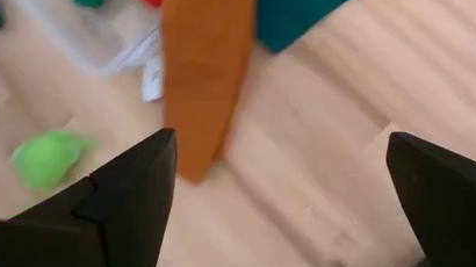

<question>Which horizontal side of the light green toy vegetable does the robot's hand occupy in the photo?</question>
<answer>right</answer>
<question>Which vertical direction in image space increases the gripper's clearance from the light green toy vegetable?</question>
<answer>up</answer>
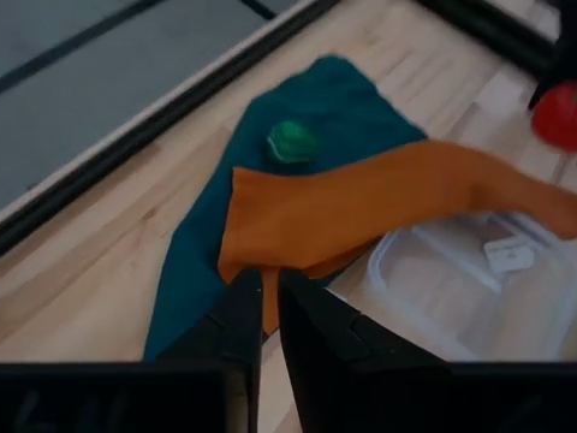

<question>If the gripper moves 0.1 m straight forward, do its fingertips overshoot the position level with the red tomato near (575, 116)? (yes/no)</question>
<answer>no</answer>
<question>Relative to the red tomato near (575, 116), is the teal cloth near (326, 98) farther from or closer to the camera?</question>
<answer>farther</answer>
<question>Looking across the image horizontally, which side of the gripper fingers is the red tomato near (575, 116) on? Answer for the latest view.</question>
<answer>right</answer>
